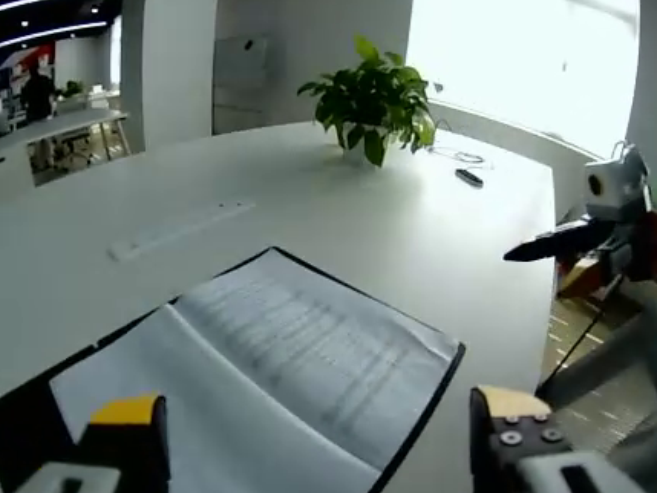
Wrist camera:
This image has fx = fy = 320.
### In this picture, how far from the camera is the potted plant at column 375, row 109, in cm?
78.6

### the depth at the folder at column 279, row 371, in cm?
29.3

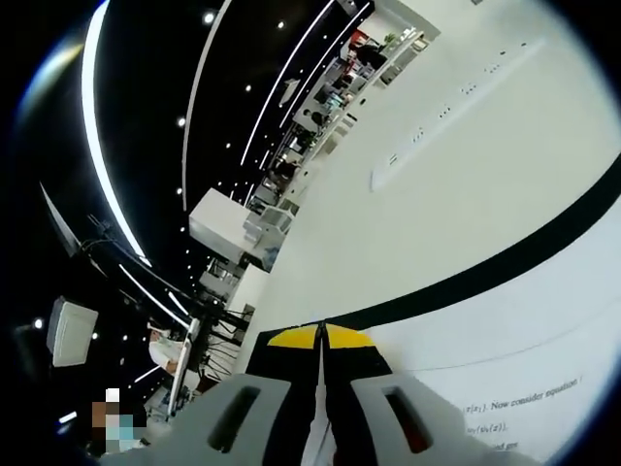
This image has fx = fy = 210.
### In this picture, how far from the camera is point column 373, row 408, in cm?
4.5

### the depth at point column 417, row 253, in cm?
10.5

